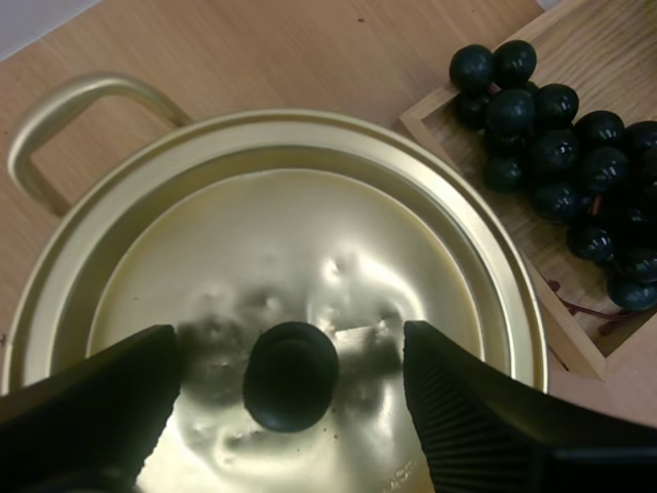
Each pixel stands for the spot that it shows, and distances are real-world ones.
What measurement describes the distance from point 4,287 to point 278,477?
0.166 meters

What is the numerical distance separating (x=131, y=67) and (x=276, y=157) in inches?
5.05

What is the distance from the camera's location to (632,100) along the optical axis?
0.222 meters

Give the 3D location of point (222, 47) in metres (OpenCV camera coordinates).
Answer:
(-0.061, -0.106, 0.213)

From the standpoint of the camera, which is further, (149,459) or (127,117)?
(127,117)

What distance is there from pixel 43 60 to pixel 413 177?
0.201m

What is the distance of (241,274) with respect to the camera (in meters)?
0.131

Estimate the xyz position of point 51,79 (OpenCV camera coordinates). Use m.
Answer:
(-0.146, -0.085, 0.203)

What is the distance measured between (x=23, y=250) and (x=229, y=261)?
0.133 m

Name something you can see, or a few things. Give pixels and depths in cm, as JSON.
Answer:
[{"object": "pot", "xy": [416, 241], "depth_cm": 14.0}, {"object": "black knob", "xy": [291, 375], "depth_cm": 10.1}]

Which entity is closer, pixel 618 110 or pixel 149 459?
pixel 149 459

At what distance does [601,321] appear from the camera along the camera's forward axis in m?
0.208

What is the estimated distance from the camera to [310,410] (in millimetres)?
101

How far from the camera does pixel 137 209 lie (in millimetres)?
129

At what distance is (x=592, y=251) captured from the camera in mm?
181

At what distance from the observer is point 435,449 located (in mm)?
94

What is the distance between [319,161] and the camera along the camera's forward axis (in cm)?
13.9

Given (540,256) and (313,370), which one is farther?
(540,256)
